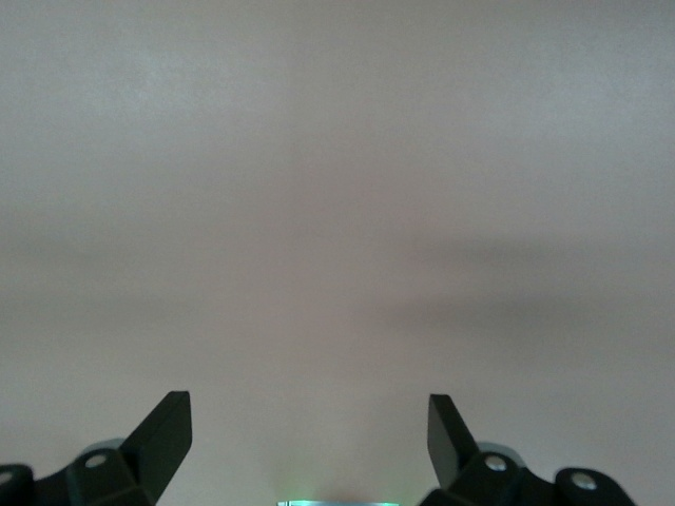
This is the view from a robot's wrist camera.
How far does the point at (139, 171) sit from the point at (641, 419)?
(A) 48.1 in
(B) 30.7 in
(B)
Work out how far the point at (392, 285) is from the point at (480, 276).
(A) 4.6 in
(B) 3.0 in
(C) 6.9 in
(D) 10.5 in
(A)
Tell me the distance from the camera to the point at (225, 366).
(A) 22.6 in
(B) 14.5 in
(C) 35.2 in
(A)
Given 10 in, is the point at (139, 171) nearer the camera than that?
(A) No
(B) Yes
(A)
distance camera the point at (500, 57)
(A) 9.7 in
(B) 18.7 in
(B)
